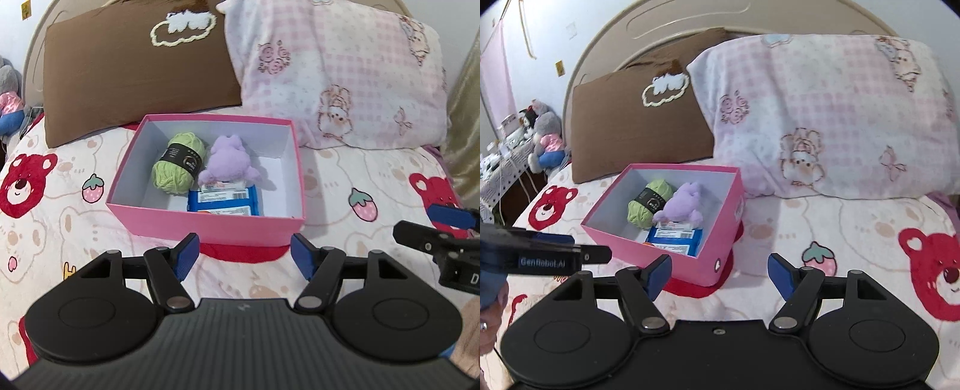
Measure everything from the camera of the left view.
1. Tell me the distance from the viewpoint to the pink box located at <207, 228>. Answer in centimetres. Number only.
30.9
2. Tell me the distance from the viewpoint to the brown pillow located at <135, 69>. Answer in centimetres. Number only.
41.6
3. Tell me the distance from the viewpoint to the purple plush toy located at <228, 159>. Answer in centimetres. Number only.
38.0
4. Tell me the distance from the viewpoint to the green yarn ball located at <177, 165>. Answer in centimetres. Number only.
37.1
